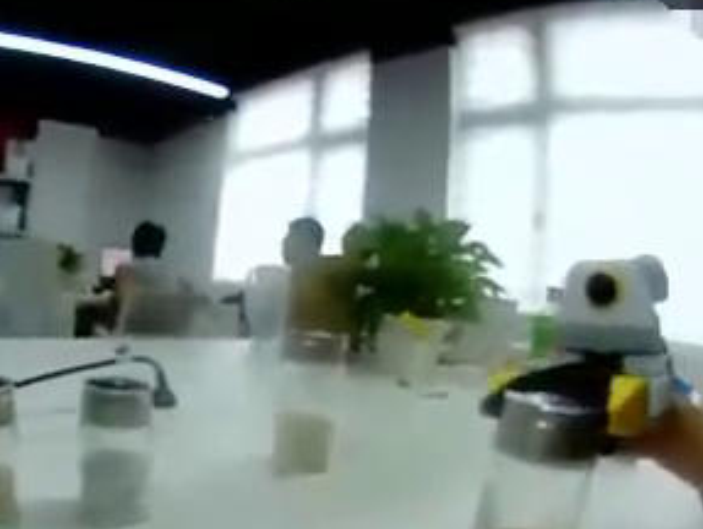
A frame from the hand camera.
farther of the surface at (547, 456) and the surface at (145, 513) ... The surface at (145, 513).
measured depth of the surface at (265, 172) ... 417.6 cm.
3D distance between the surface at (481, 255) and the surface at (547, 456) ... 95.7 cm.
